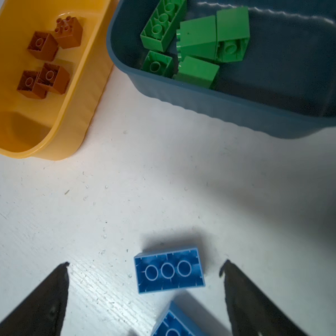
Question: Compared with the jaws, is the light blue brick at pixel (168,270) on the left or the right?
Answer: Right

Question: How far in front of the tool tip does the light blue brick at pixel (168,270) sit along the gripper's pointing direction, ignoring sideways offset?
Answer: Approximately 5.9 centimeters

